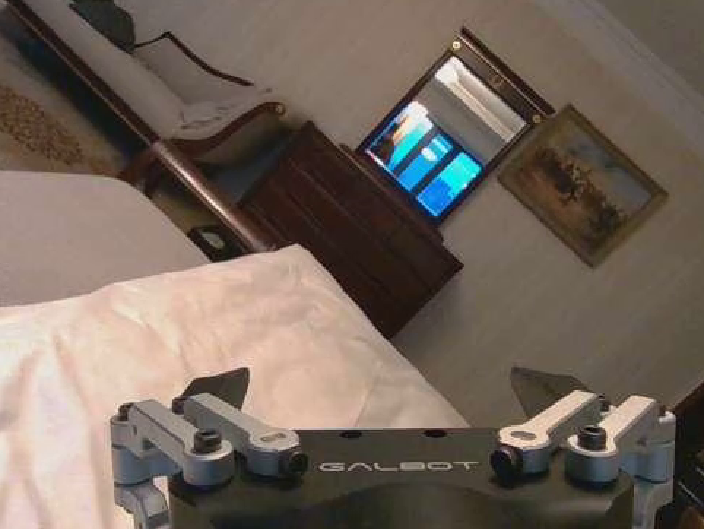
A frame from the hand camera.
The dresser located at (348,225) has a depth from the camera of 3119 millimeters.
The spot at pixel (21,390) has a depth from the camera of 532 millimeters.
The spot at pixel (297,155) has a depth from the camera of 3114 millimeters.
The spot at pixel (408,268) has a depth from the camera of 3103 millimeters.
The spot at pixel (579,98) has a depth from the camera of 3366 millimeters.
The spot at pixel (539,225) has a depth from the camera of 3476 millimeters.
